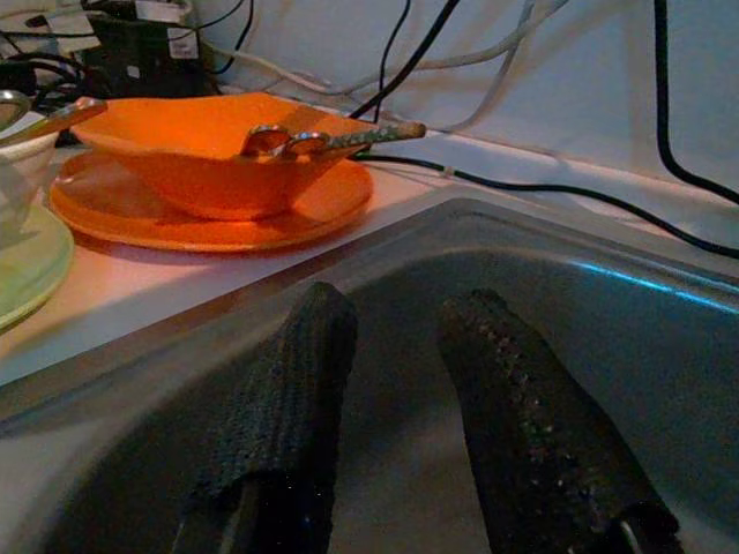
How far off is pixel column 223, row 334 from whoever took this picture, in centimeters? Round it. I'd estimate 21 cm.
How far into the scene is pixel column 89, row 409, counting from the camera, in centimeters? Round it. Its depth is about 16 cm.
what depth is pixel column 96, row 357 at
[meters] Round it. Maybe 0.18 m.
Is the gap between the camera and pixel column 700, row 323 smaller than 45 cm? Yes
